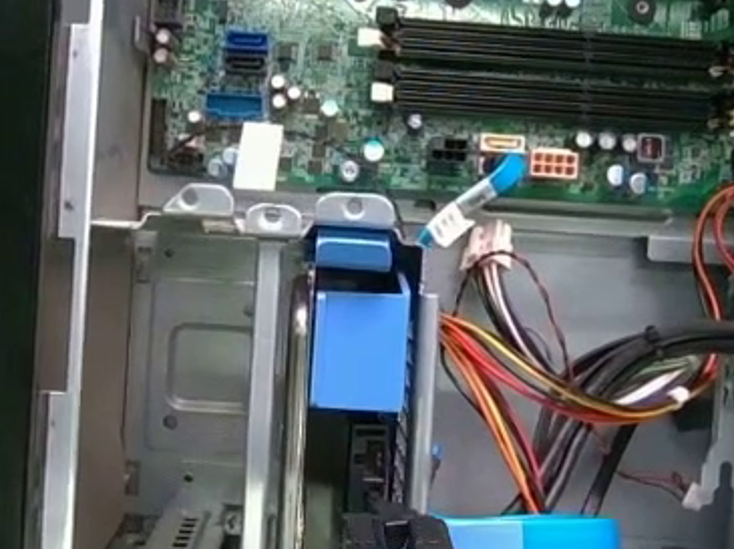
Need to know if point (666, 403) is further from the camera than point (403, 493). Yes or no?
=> Yes.
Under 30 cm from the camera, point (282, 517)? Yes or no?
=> Yes.
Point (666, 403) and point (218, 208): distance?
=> 18 cm.
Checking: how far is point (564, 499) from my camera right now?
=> 34 cm.
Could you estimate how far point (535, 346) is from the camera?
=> 30 cm.
